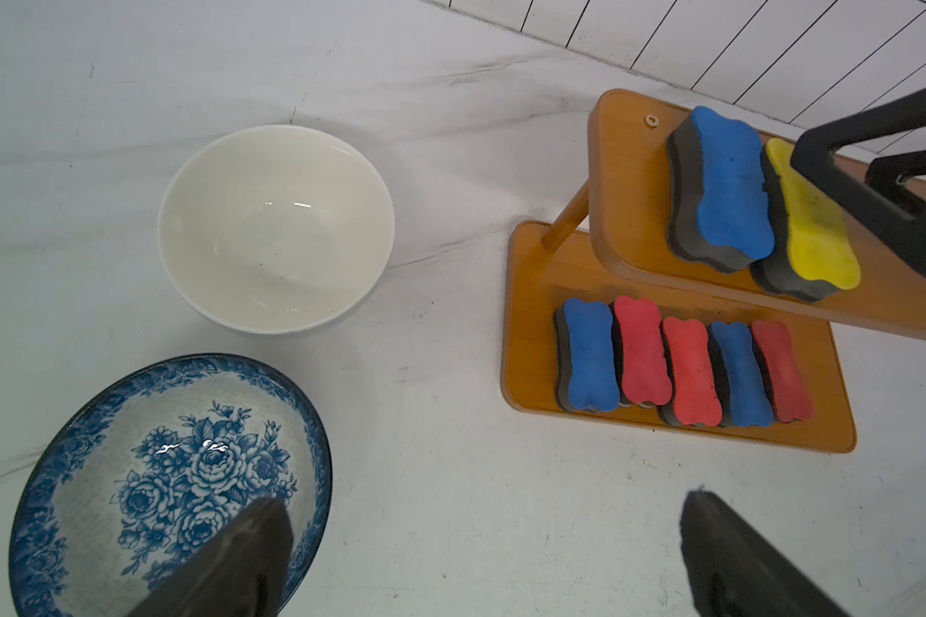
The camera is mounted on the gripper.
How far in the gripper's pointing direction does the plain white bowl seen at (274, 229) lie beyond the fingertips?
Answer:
205mm
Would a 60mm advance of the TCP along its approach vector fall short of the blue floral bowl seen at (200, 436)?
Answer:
yes
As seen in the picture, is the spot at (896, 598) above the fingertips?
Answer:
no
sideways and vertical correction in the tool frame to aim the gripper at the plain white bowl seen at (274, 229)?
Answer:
left 130mm, down 24mm
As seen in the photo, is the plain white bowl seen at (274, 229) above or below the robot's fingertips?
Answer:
above
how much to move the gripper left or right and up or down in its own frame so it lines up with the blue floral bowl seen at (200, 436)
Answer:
left 144mm, down 93mm
